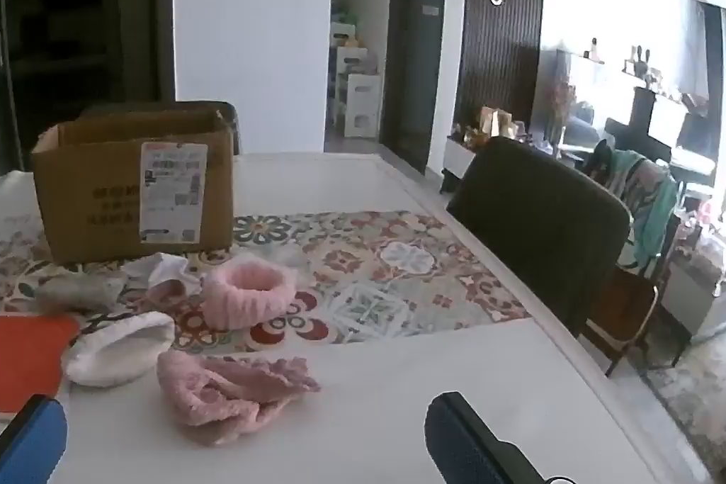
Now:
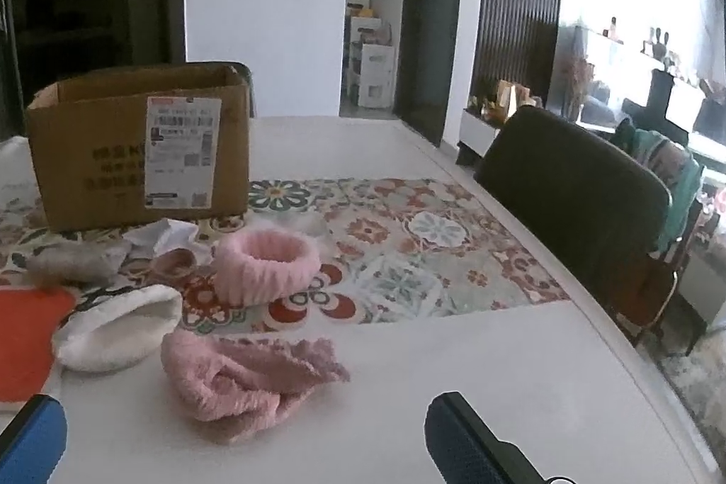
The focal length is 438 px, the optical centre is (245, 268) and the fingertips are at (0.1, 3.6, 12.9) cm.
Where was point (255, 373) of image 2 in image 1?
[238, 386]
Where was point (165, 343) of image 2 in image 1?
[160, 361]
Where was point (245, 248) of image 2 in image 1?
[229, 279]
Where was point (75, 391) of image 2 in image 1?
[81, 403]
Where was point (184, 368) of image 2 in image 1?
[177, 380]
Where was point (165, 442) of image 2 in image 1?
[159, 446]
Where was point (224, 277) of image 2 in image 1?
[211, 305]
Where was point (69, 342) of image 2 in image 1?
[76, 361]
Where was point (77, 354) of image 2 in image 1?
[84, 371]
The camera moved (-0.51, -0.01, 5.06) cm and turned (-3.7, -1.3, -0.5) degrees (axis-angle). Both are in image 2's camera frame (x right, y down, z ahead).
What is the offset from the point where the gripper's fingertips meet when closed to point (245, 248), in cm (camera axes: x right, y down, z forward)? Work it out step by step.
Match in image 1: (229, 279)
Lens distortion: small
With the camera's turn undone = (229, 279) rotated by (3.7, 1.3, 0.5) degrees = (239, 251)
Parallax in x = 239 - 245 = -6 px, too small to triangulate
Depth ≈ 37.1 cm
Right of the camera = (x - centre x) * depth / focal length = (245 - 245) * 37.1 / 438 = 0.0 cm
Down from the camera = (y - centre y) * depth / focal length = (248 - 268) * 37.1 / 438 = -1.7 cm
Offset = (right, down, depth) - fingertips = (0.0, -1.7, 37.1) - (0.1, 3.6, 12.9) = (-0.1, -5.3, 24.2) cm
Between the fingers? no
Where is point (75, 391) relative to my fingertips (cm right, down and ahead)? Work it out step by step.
Match in image 1: (81, 403)
Lens distortion: too large to triangulate
Depth ≈ 29.7 cm
Right of the camera ≈ -12.6 cm
Down from the camera ≈ 9.1 cm
Offset = (right, down, depth) - fingertips = (-12.6, 9.1, 29.7) - (0.1, 3.6, 12.9) = (-12.7, 5.5, 16.8) cm
Between the fingers? no
